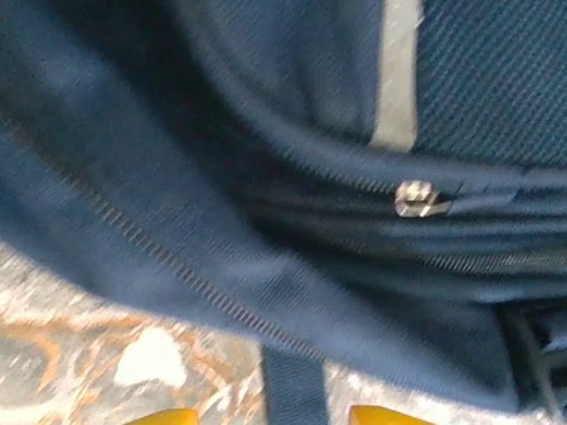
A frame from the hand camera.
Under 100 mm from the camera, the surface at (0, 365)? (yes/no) no
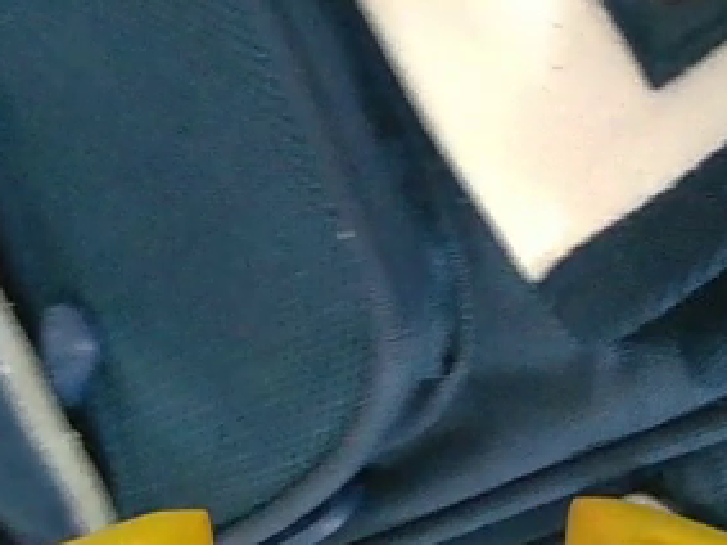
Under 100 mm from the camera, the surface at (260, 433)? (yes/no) no
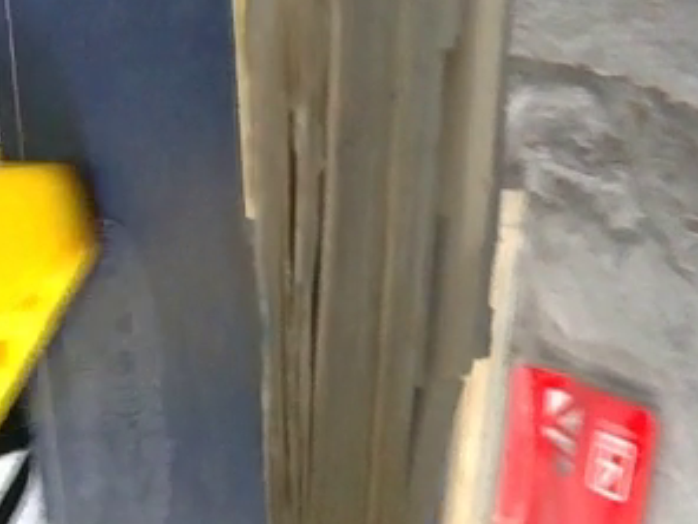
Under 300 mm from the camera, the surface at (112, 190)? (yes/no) yes
